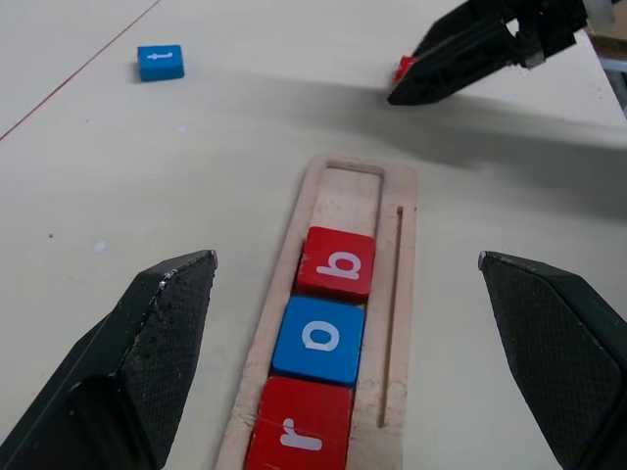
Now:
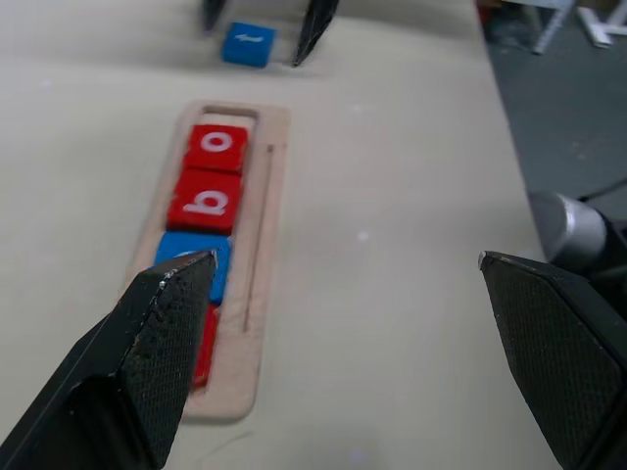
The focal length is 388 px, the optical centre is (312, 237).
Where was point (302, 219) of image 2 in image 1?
[438, 293]
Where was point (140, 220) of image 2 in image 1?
[263, 278]
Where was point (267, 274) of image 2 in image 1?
[405, 356]
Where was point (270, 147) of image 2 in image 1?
[400, 209]
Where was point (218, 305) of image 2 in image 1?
[352, 388]
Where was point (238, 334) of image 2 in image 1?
[375, 428]
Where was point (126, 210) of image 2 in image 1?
[249, 264]
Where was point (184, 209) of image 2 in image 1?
[315, 270]
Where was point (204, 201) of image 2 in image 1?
[335, 263]
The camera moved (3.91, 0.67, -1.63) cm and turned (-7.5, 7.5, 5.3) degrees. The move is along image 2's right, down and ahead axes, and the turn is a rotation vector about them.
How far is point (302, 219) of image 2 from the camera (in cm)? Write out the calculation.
In image 1: (438, 293)
Lens distortion: small
Without the rotation = (438, 293) rotated by (7.5, -7.5, -5.3) degrees = (385, 232)
Disparity in x = 385 - 302 = 83 px
Pixels from centre = 385 - 312 = 73 px
Depth = (focal length · move right - pixels from centre · move ahead) / disparity = (388 · 3.91 - 73 · (-1.63)) / 83 = (1517.08 - (-118.99)) / 83 = 1636.07 / 83 = 19.7 cm
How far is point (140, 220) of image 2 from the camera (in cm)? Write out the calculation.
In image 1: (263, 278)
Lens distortion: small
Without the rotation = (263, 278) rotated by (7.5, -7.5, -5.3) degrees = (212, 234)
Disparity in x = 212 - 140 = 72 px
Pixels from centre = 212 - 312 = -100 px
Depth = (focal length · move right - pixels from centre · move ahead) / disparity = (388 · 3.91 - (-100) · (-1.63)) / 72 = (1517.08 - 163) / 72 = 1354.08 / 72 = 18.8 cm
